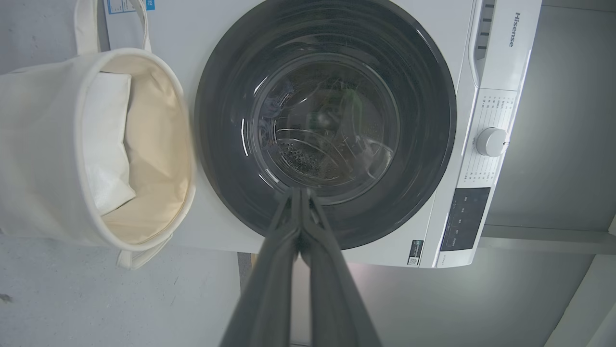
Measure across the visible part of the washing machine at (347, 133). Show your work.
True size ≈ 61.6 cm
Edges: (194, 133), (509, 133)
Size in the image = 509 - 194 = 315 px
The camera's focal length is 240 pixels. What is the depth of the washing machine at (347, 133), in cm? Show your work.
Depth = focal length · true size / size in the image = 240 · 61.6 / 315 = 46.9 cm
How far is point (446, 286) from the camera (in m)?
1.476
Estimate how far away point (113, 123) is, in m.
0.442
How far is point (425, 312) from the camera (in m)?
1.545
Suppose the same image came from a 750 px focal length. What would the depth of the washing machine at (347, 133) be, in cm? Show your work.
Depth = focal length · true size / size in the image = 750 · 61.6 / 315 = 146.7 cm
